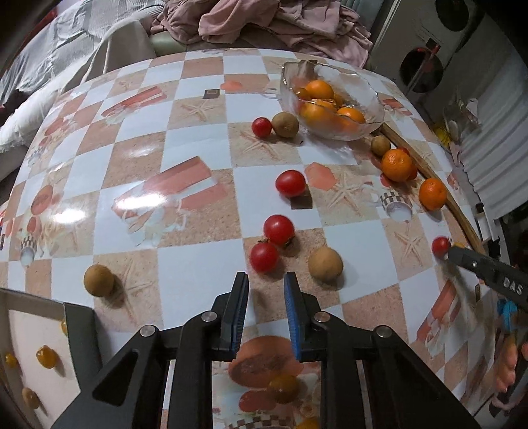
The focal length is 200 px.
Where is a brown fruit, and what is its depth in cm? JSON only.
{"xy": [98, 276], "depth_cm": 10.4}
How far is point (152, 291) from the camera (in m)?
0.126
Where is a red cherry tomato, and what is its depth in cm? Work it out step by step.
Position in the image: (290, 182)
Edges: (276, 188), (304, 179)
Apparent size = sqrt((304 - 276)**2 + (188 - 179)**2) = 29 px
Physical size ~ 2.4 cm
Distance from the camera = focal length * physical size / apparent size = 200 * 2.4 / 29 = 16.6 cm
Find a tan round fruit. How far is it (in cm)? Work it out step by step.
Position in the image: (325, 262)
Edges: (312, 276), (337, 252)
Apparent size = sqrt((337 - 312)**2 + (276 - 252)**2) = 35 px
Physical size ~ 2.4 cm
Distance from the camera = focal length * physical size / apparent size = 200 * 2.4 / 35 = 13.7 cm
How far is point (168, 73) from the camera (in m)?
0.227
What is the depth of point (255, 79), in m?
0.240
